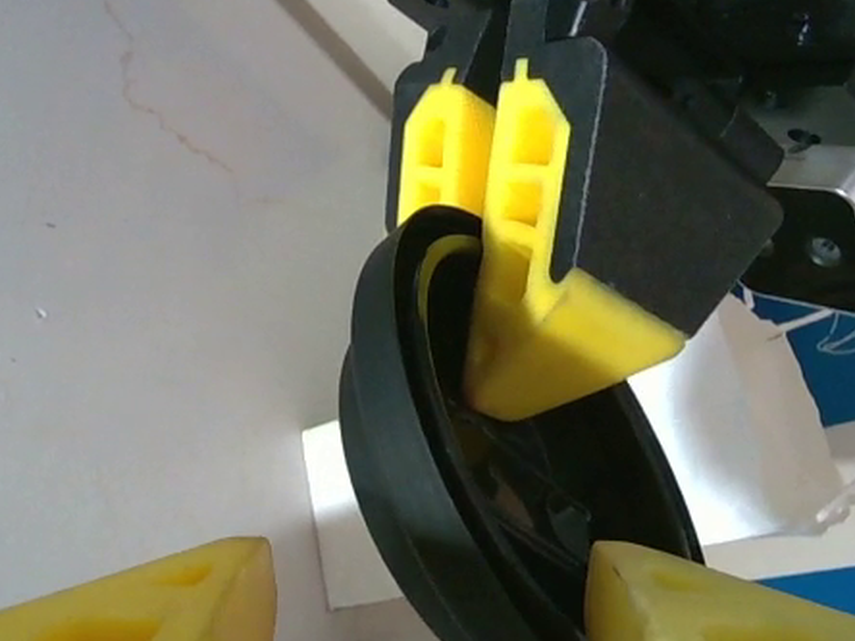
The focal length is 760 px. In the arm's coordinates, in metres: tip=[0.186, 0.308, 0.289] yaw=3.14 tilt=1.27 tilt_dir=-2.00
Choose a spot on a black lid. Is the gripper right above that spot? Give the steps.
Black lid: pixel (380, 424)
Spot straight below the gripper: (434, 576)
Offset right in the image ≈ -0.010 m
Offset up in the image ≈ 0.018 m
Image right, in the arm's axes = (cos(yaw), sin(yaw)) = (cos(3.14), sin(3.14)) = (-1.000, 0.002)
Image up, in the arm's axes = (-sin(yaw), cos(yaw)) = (-0.002, -1.000)
Move = offset right · image right + offset up · image up = -0.010 · (-1.000, 0.002) + 0.018 · (-0.002, -1.000) = (0.010, -0.018) m
Target = tip + move = (0.186, 0.308) + (0.010, -0.018) = (0.196, 0.290) m
Length of the move = √(0.010² + (-0.018)²) = 0.021 m
Lined up (within 0.02 m)? 0.021 ≥ 0.02, so no
